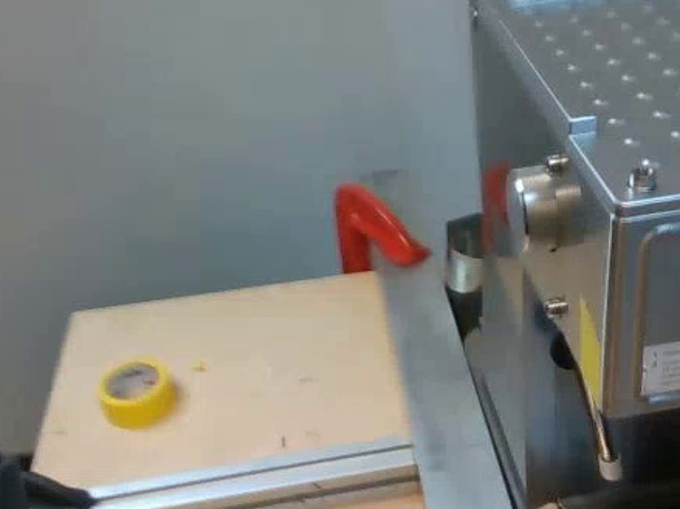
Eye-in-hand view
| closer one (the table at (250, 361), the rail at (236, 480)) | The rail. |
| farther from lens, the surface at (513, 129) or the yellow tape roll at (137, 392) | The yellow tape roll at (137, 392). |
| sensor-to-surface at (460, 327) distance | 718 mm. |
| depth order the surface at (558, 257) vs the surface at (473, 472) - farther | The surface at (473, 472). |
| distance from camera to the surface at (152, 324) | 848 mm. |
